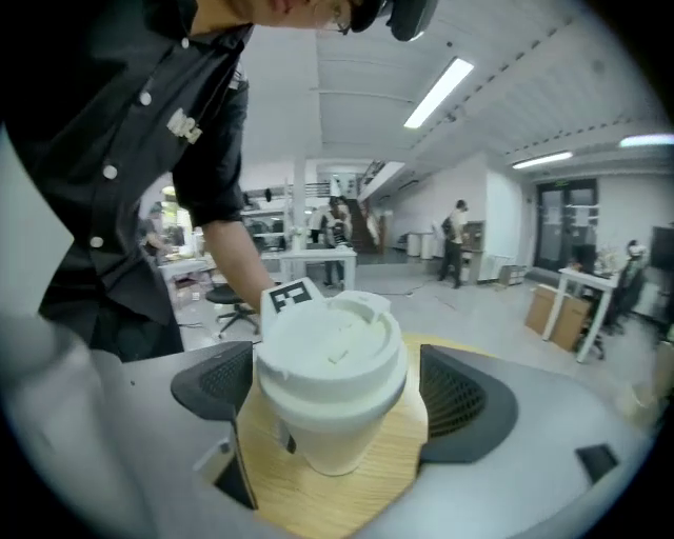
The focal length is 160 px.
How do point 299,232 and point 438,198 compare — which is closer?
point 299,232

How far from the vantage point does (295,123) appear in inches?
85.02

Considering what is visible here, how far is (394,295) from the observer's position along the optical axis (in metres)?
2.640

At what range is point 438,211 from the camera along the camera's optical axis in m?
3.874

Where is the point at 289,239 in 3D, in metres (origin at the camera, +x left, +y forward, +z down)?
(0.820, 2.787, -0.501)

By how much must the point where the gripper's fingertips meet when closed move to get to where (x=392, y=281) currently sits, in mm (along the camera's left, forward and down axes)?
(-1271, 3242, 264)

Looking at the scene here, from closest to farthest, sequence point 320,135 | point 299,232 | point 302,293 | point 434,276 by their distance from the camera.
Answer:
point 302,293
point 299,232
point 320,135
point 434,276

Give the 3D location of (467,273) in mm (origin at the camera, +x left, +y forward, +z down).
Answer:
(-2762, 2747, 126)

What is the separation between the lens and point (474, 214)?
8.981 feet

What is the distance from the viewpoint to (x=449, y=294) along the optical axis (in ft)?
8.118

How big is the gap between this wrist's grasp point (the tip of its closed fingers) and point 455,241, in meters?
3.802

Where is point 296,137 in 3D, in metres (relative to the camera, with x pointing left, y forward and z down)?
(0.754, 2.594, -2.580)

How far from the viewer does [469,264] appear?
2.696 meters

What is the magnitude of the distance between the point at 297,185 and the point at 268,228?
3.729ft

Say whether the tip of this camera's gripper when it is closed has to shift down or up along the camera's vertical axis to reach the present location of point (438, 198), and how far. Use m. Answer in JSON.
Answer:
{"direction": "up", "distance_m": 1.983}

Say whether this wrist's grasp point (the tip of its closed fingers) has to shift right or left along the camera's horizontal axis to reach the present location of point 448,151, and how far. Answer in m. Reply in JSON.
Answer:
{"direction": "right", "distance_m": 2.573}

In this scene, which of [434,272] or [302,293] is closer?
[302,293]

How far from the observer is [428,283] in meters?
3.109

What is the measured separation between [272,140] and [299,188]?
1173mm

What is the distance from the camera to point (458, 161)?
282.4cm

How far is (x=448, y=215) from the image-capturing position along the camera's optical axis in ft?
11.614

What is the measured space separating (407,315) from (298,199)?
3.001 m

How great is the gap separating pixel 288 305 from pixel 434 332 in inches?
75.44

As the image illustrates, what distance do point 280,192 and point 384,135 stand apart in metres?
2.368

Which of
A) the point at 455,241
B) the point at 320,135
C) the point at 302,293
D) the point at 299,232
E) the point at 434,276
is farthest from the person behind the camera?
the point at 434,276

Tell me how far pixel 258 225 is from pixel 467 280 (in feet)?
14.376

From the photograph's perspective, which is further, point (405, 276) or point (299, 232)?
point (405, 276)
